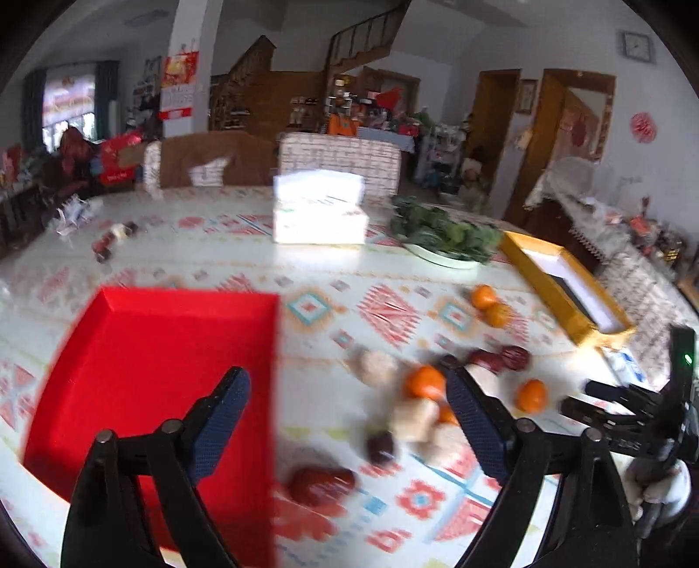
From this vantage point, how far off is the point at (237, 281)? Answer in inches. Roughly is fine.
Roughly 12 in.

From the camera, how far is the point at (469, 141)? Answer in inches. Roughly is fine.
Roughly 123 in.

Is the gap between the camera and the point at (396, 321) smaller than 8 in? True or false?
False.

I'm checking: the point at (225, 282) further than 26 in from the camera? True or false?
False.

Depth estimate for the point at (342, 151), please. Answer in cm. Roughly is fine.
Roughly 80 cm.

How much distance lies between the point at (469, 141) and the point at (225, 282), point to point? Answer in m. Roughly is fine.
Roughly 4.04 m.

